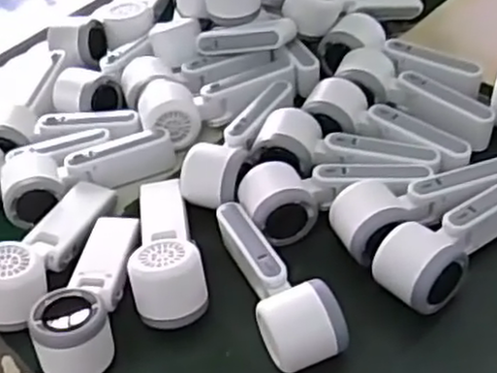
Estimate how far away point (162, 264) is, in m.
0.587
